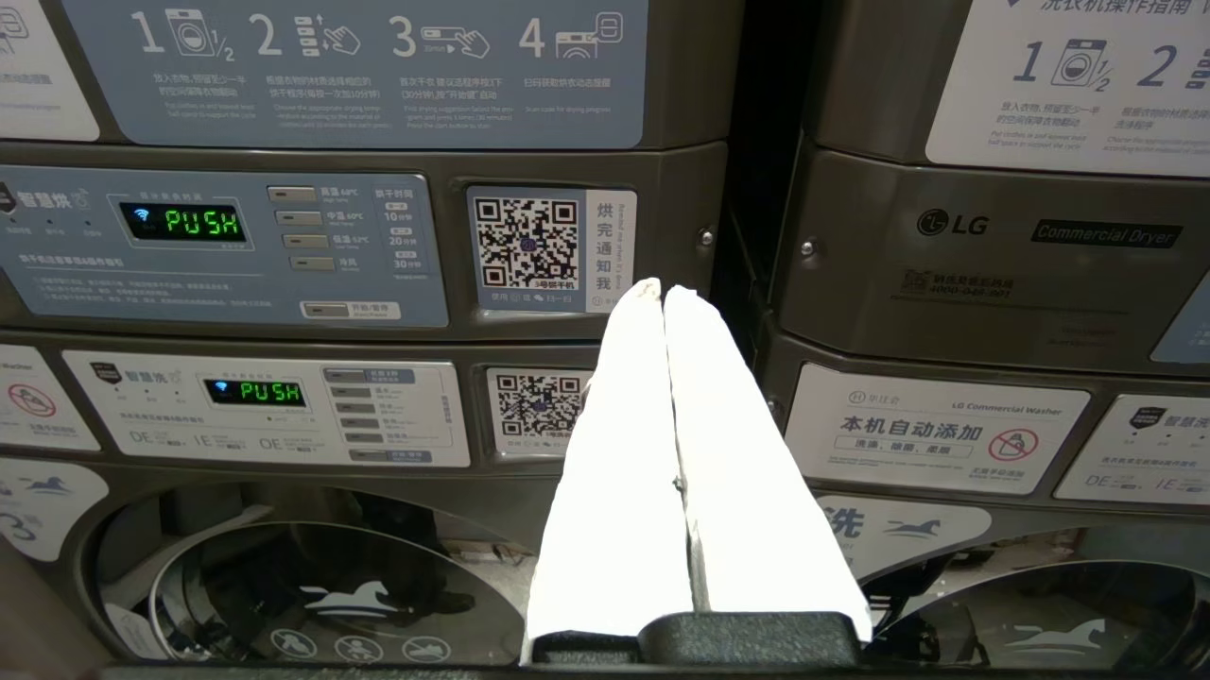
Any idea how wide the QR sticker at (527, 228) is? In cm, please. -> Probably around 6.2 centimetres.
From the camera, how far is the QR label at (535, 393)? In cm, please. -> About 45.6 centimetres from the camera.
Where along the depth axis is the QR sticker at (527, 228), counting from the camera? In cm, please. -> Roughly 37.7 centimetres from the viewpoint.
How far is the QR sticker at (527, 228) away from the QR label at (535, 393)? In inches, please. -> About 5.2 inches.
